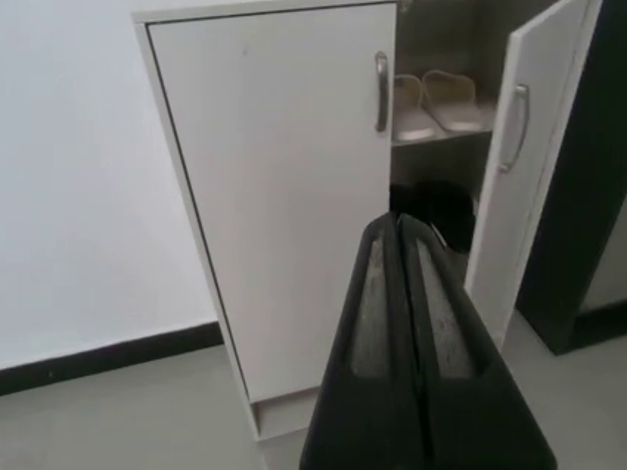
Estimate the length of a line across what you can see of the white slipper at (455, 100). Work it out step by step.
True size ≈ 7.6 cm
Edges: (423, 102), (475, 99)
Size in the image = √((475 − 423)² + (102 − 99)²) = 52 px
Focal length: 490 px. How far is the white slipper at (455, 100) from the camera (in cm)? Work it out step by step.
Distance = focal length × true size / size in the image = 490 × 7.6 / 52 = 71.6 cm
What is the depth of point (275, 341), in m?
0.679
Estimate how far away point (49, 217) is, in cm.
74.2
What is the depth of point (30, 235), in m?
0.751
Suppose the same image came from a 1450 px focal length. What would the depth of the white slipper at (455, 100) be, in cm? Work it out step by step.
Distance = focal length × true size / size in the image = 1450 × 7.6 / 52 = 211.9 cm
